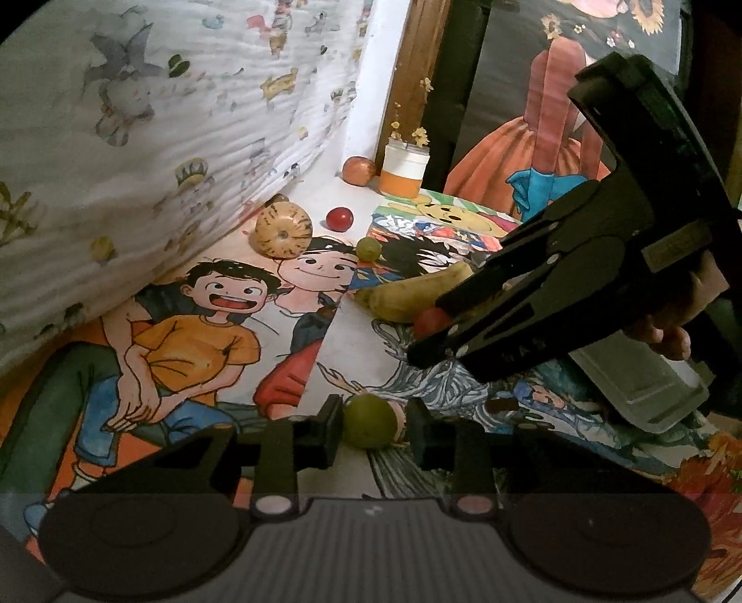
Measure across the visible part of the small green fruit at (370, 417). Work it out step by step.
Real span ≈ 2.5 cm
Edges: (369, 449), (371, 394)
Span in pixels = √((371 - 369)² + (449 - 394)²) = 55 px
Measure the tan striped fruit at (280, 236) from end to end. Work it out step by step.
Real span ≈ 5.4 cm
Edges: (271, 259), (295, 203)
Span in pixels = √((295 - 271)² + (259 - 203)²) = 61 px
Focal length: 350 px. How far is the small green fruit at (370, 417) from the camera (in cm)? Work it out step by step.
Depth = focal length × real span / span in pixels = 350 × 2.5 / 55 = 15.9 cm
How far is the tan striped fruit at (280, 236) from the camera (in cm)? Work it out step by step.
Depth = focal length × real span / span in pixels = 350 × 5.4 / 61 = 31.0 cm
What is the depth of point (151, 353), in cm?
16.5
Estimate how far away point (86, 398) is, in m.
0.125
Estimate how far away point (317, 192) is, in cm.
52.2
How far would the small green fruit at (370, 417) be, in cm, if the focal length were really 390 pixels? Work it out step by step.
Depth = focal length × real span / span in pixels = 390 × 2.5 / 55 = 17.7 cm
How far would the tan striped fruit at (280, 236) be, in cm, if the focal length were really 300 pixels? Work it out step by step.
Depth = focal length × real span / span in pixels = 300 × 5.4 / 61 = 26.6 cm
